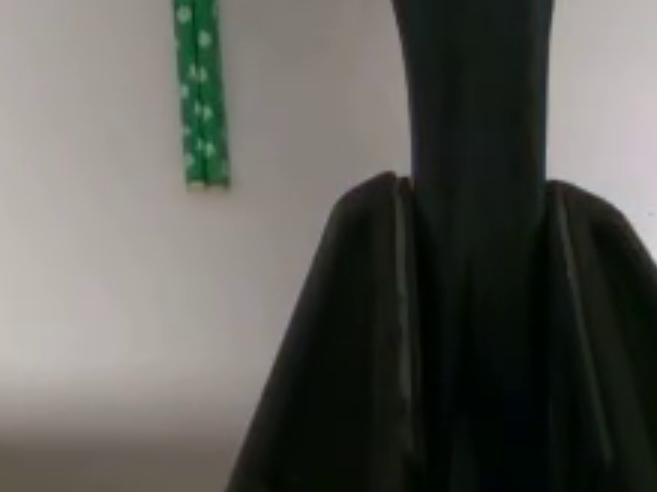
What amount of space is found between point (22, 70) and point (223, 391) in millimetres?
126

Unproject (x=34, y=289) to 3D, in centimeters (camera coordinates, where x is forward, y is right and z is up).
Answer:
(34.2, -10.0, -1.5)

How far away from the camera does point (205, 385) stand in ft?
1.121

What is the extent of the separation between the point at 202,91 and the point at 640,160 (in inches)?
5.73

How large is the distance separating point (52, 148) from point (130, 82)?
0.112ft

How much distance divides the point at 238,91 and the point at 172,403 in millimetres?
110

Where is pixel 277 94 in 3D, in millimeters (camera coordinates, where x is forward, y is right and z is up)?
(327, -17, 50)

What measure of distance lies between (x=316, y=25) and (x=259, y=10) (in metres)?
0.020

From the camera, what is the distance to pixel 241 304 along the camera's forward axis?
13.35 inches

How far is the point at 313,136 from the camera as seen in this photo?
32.7 cm

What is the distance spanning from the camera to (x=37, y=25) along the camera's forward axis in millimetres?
328

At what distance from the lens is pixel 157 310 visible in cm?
34.0

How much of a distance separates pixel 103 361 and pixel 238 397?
1.90 inches

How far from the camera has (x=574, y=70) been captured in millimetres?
311

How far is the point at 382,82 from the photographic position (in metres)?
0.318

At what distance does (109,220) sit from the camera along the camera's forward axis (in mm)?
337

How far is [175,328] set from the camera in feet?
1.117

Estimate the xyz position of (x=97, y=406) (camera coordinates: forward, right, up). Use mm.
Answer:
(346, -80, -56)
